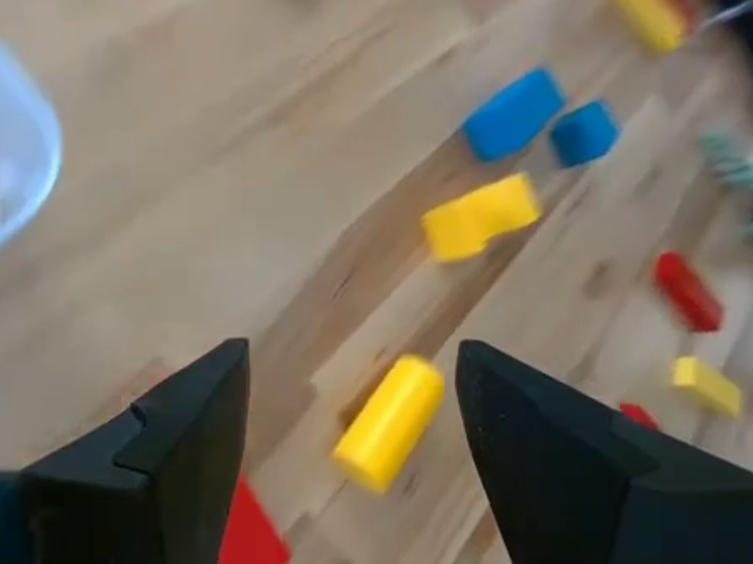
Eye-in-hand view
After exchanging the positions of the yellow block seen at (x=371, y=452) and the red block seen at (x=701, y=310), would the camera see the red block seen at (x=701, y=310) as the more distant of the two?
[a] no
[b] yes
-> [a] no
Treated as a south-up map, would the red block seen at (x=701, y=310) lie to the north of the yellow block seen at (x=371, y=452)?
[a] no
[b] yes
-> [a] no
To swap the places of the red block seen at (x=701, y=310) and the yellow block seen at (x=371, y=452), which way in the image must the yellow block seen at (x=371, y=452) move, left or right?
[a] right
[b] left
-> [a] right
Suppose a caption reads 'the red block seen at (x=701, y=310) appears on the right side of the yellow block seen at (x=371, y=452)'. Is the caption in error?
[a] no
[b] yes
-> [a] no
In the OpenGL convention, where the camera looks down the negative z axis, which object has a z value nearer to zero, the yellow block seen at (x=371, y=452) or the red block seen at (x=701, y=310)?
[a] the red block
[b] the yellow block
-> [b] the yellow block
